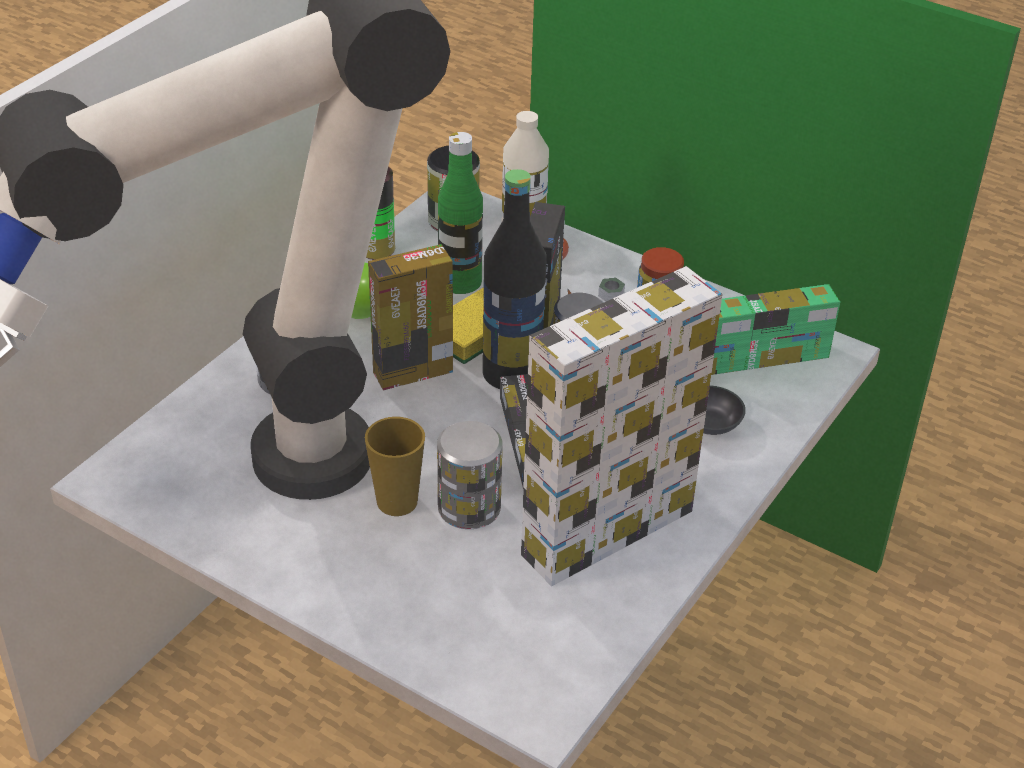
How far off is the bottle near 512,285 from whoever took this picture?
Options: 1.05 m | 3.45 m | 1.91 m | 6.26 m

1.91 m

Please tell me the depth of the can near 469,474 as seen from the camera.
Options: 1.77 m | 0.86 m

1.77 m

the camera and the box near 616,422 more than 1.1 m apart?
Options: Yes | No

Yes

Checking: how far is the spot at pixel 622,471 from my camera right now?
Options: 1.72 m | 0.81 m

1.72 m

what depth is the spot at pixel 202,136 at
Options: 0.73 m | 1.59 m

1.59 m

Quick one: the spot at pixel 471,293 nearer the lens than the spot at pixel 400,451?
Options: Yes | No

No

